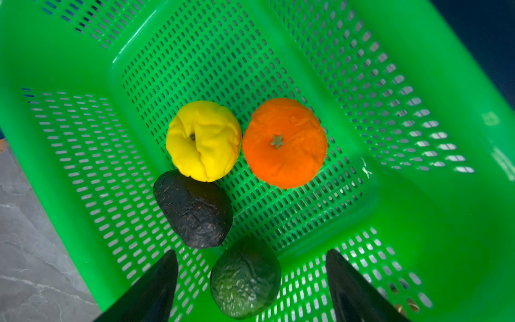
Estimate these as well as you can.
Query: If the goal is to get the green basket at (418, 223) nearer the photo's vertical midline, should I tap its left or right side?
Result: right
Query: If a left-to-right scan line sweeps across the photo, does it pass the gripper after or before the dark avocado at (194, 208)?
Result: after
